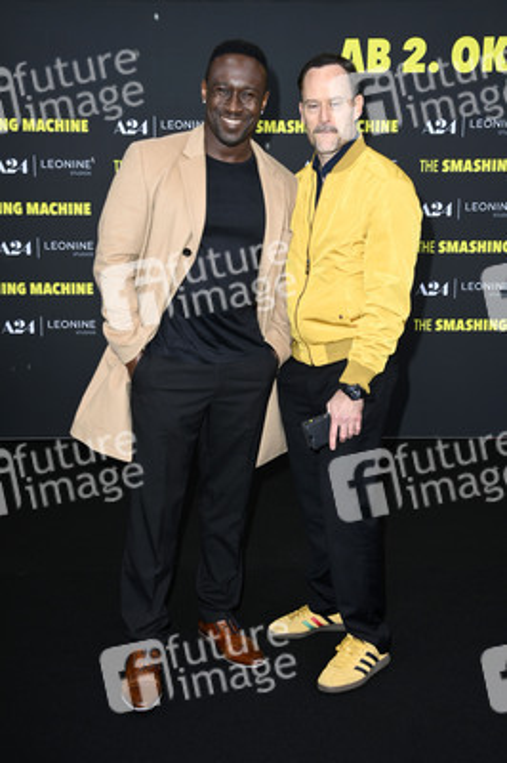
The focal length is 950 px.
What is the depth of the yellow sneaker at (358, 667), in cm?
287.0
